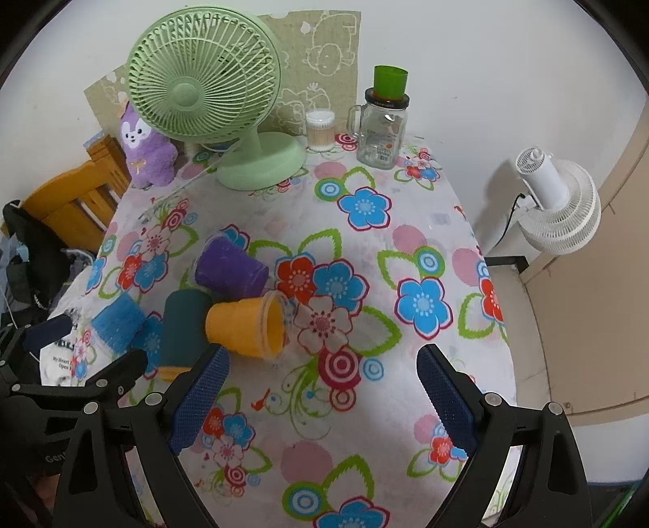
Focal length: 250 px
Question: From the camera, how far is the surface at [456, 321]?
Answer: 28.9 centimetres

Question: Out of the surface at [509, 163] and the surface at [499, 342], which one is the farther away?
Answer: the surface at [509, 163]

Question: Out of the surface at [238, 153] and the surface at [452, 232], which is closer in?
Answer: the surface at [452, 232]

